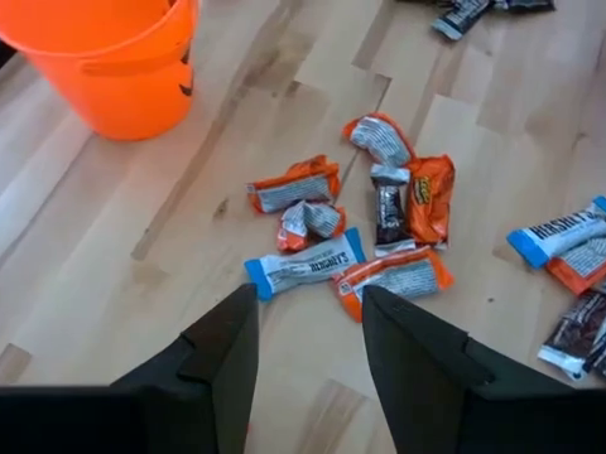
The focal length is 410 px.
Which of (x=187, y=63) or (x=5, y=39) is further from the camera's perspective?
(x=187, y=63)

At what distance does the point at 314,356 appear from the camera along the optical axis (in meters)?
0.296

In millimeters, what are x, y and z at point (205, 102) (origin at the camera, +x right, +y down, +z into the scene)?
(-93, -118, 383)

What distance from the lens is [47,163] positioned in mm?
347

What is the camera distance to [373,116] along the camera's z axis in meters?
0.360

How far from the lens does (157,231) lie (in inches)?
12.89

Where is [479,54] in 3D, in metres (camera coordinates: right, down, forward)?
(0.177, -0.174, 0.426)

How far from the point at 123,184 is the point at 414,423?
12.85 inches

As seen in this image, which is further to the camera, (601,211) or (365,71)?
(365,71)

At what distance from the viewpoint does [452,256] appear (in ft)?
1.098

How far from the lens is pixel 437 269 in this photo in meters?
0.313

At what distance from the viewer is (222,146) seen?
1.195ft

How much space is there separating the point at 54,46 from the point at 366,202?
28.4cm

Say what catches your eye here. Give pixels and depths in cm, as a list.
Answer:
- blue-and-white candy (307, 264): 31.0 cm

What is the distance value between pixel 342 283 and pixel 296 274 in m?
0.036

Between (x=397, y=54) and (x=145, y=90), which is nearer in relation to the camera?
(x=145, y=90)

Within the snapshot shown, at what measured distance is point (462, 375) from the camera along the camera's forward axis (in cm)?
6.3

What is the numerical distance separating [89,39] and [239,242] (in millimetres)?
228
